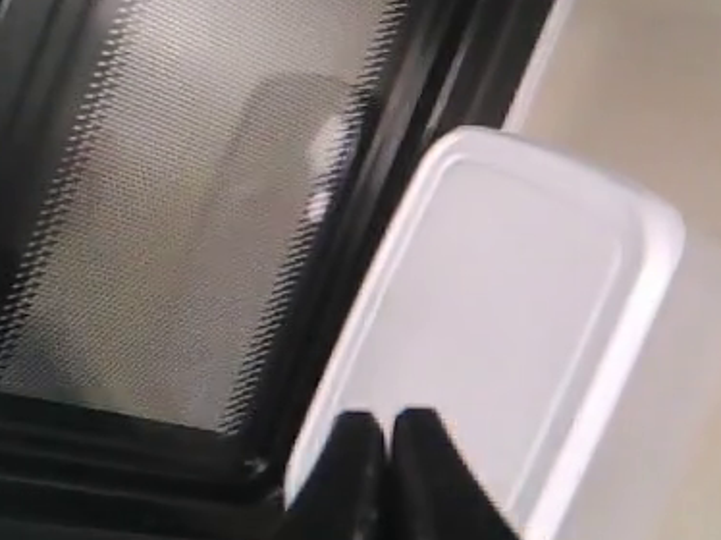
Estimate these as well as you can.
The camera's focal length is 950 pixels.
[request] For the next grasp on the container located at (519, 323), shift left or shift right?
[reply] The container located at (519, 323)? right.
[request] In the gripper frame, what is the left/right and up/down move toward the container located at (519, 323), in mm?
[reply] Go 46 mm to the right and 73 mm down.
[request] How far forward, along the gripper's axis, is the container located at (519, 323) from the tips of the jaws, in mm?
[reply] It's 191 mm.
